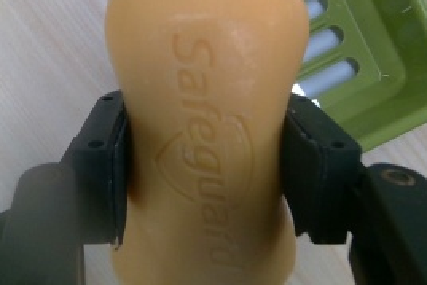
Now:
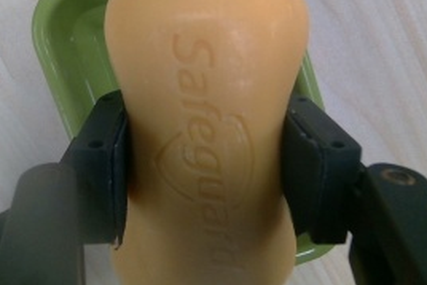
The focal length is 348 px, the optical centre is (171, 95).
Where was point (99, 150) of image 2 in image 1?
on the gripper
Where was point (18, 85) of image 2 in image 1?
hidden
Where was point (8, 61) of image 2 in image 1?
hidden
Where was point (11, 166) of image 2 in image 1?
hidden
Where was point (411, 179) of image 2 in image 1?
on the gripper
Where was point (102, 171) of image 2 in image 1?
on the gripper
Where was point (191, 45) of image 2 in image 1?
moved
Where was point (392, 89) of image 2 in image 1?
out of view
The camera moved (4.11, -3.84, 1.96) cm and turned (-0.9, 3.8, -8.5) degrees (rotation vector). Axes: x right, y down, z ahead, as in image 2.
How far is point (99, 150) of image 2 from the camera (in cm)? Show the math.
Match in image 1: it moves with the camera, so can't triangulate
Depth by eye ~ 7.0 cm
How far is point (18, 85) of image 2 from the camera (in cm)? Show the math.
Match in image 1: hidden, so can't triangulate
Depth by eye ~ 15.8 cm
